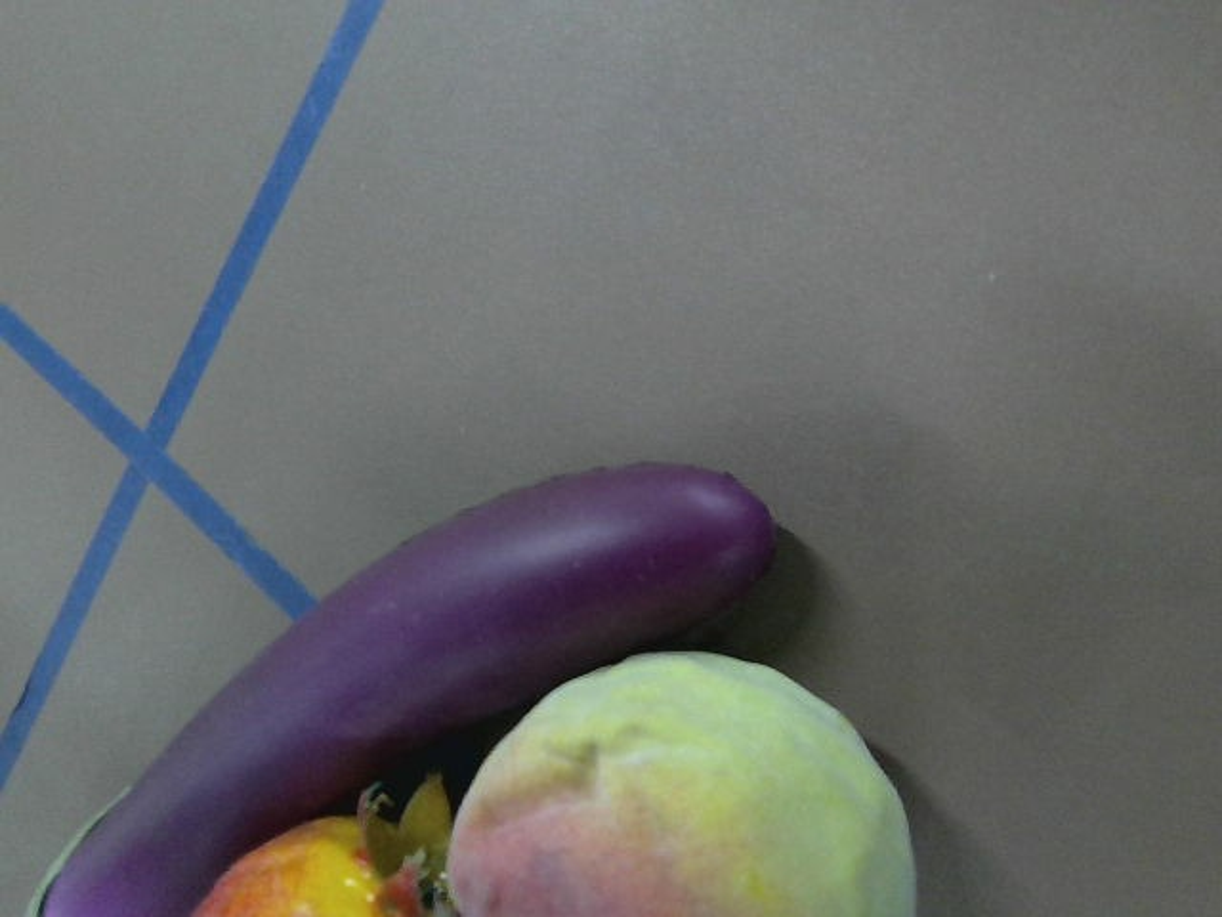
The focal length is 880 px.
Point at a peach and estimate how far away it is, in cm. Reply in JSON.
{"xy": [676, 784], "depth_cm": 13.2}
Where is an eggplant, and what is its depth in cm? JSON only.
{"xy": [558, 577], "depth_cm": 16.8}
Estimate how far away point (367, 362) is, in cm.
22.5
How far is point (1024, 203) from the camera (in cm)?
16.6
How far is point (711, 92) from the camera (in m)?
0.19
